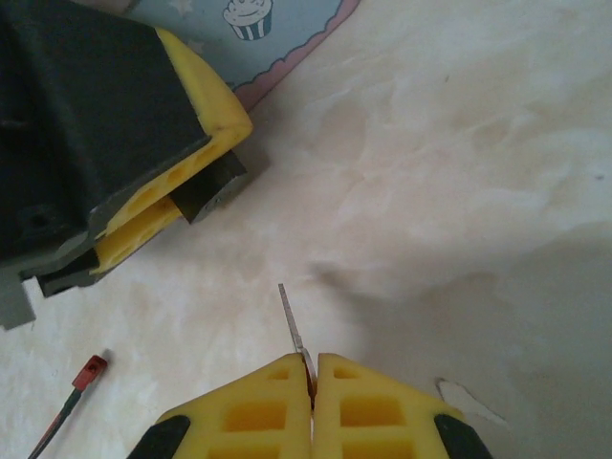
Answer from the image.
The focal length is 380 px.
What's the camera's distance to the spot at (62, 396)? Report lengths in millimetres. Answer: 207
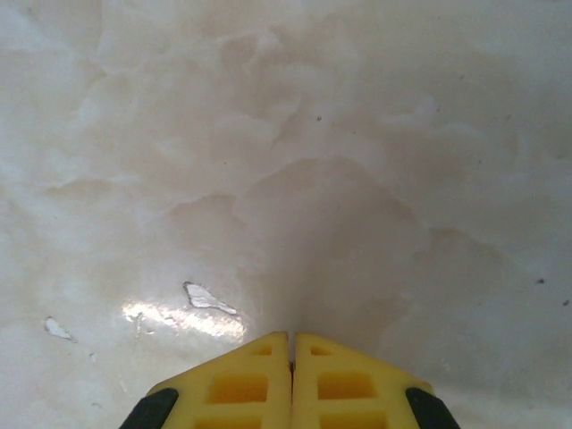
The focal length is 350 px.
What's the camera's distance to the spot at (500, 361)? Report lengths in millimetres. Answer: 90
